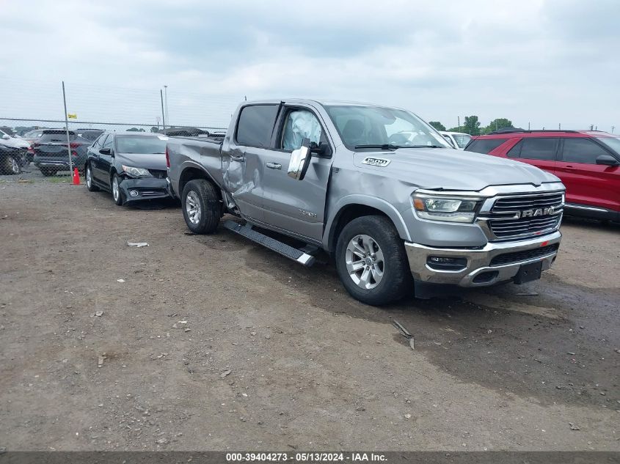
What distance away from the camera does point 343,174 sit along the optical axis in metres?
4.76

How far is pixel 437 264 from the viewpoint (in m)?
4.07

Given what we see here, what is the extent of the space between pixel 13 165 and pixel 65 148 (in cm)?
200

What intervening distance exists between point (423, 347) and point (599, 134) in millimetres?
7055

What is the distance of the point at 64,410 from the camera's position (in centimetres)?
296

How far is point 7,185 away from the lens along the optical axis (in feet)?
43.8

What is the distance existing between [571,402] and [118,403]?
2904 millimetres

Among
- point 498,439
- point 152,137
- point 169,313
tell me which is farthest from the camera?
point 152,137

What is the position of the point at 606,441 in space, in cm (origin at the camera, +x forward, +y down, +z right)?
(280, 120, 169)

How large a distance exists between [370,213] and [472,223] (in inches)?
40.3

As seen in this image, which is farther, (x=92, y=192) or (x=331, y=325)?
(x=92, y=192)

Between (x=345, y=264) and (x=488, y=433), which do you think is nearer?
(x=488, y=433)

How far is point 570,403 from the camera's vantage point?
126 inches

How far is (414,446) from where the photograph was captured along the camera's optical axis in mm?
2734

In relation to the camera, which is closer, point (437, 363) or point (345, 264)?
point (437, 363)

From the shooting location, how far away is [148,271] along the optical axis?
18.6 feet

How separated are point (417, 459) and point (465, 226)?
197 cm

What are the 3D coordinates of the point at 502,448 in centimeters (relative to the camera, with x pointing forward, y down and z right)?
(272, 120, 107)

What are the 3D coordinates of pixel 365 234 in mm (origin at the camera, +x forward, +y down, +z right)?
(4566, 27, 511)

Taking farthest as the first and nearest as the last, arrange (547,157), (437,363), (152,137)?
1. (152,137)
2. (547,157)
3. (437,363)

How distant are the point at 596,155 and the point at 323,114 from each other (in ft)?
19.3

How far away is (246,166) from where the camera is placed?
607 cm

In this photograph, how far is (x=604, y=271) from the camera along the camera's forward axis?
615 centimetres
